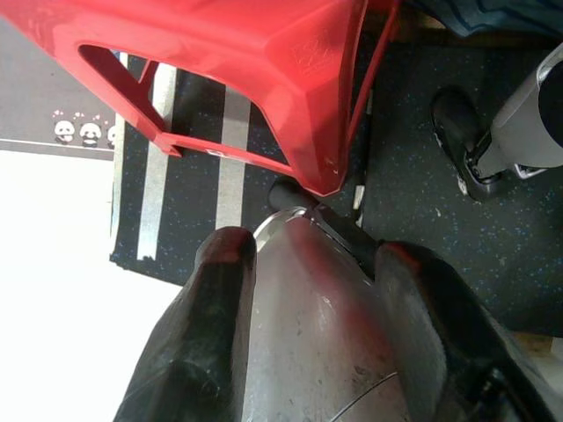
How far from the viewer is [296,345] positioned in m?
0.11

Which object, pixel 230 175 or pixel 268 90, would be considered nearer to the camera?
pixel 268 90

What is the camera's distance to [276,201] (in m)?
0.64

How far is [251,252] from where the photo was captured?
81 mm

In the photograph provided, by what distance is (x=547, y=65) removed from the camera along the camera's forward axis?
0.31m

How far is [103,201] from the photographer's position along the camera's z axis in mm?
703

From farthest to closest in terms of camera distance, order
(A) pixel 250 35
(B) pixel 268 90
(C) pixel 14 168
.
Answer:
(C) pixel 14 168 → (B) pixel 268 90 → (A) pixel 250 35

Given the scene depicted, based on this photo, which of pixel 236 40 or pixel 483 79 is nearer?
pixel 236 40

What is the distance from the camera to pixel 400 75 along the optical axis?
625mm

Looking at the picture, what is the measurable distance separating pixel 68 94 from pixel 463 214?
0.78 m

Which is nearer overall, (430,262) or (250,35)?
(430,262)

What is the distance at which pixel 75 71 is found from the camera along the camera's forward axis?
36.8 centimetres

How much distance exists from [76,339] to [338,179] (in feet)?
2.02

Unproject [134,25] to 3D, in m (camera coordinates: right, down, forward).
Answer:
(-0.105, -0.129, 0.249)

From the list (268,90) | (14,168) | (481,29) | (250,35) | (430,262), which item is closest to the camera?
(430,262)

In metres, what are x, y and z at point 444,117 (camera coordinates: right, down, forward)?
(0.268, -0.156, 0.597)

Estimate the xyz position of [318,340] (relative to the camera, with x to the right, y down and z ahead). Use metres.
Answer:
(0.011, 0.040, 0.110)

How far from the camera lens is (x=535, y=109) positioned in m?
0.33

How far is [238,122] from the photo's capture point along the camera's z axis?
2.119 feet

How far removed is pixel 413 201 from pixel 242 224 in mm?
314

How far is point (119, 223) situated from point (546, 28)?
804mm

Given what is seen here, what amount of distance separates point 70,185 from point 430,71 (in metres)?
0.71

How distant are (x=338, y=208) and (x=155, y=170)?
1.133ft
